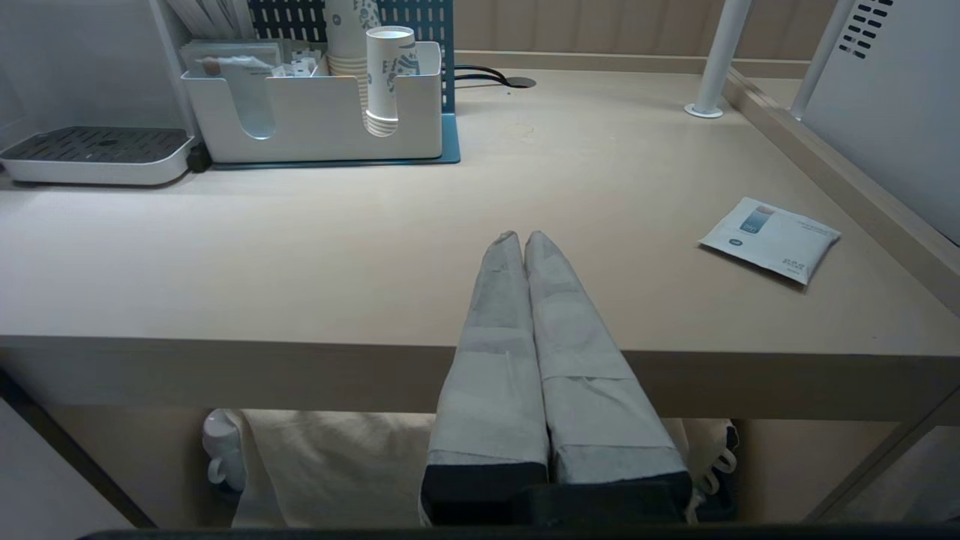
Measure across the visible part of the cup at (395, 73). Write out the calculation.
True size ≈ 5.8 cm
Endpoints: (367, 73), (419, 73)
Size in the image = 419 − 367 = 52 px
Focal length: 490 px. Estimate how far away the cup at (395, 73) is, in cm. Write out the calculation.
Distance = focal length × true size / size in the image = 490 × 5.8 / 52 = 54.7 cm
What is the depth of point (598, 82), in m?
0.856
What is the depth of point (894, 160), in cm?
53.8
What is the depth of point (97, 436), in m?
0.522
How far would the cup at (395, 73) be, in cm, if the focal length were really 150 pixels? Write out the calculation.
Distance = focal length × true size / size in the image = 150 × 5.8 / 52 = 16.7 cm
